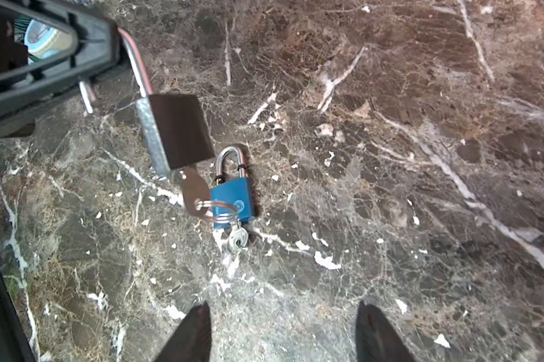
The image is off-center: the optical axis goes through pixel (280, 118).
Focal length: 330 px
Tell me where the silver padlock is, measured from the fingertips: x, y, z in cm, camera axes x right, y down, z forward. (-3.7, -5.2, 2.6)
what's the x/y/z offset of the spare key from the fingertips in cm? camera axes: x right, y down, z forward (-3.4, 3.0, 18.3)
